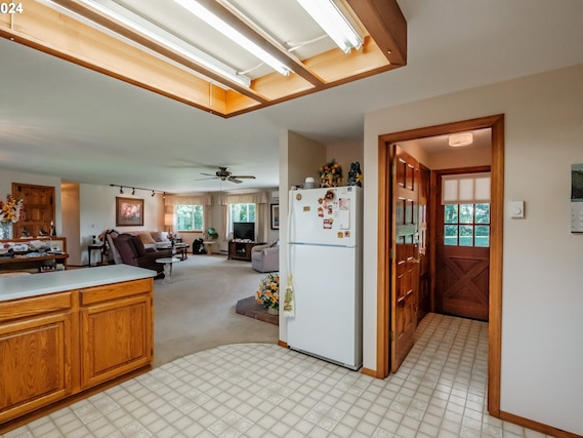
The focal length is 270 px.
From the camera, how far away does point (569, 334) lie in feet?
5.30

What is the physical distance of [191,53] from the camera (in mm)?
1567

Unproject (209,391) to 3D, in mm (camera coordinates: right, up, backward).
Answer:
(-626, -1328, -2150)

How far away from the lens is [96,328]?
84.8 inches

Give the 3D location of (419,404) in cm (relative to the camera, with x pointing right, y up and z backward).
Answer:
(93, -134, -195)

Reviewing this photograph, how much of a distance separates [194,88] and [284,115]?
2.52 ft

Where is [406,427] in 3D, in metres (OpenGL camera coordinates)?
(0.74, -1.34, -1.73)

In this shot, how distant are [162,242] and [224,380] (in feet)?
24.4

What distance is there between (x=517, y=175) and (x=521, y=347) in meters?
1.14

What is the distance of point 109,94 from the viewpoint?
7.12 feet

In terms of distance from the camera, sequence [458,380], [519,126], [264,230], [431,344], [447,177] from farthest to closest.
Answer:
[264,230]
[447,177]
[431,344]
[458,380]
[519,126]

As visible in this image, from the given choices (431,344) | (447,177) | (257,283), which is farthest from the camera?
(257,283)

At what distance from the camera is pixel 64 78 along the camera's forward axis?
1922mm

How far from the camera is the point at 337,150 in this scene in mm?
3376

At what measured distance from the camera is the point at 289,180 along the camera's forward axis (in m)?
2.92

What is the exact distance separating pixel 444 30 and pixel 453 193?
286 centimetres

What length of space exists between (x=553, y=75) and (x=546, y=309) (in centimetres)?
148

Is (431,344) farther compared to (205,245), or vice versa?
(205,245)

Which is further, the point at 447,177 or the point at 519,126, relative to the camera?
the point at 447,177

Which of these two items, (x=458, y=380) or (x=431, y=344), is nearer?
(x=458, y=380)

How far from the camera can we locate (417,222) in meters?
3.06

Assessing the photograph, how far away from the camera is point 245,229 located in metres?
9.19

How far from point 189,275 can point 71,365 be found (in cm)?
460
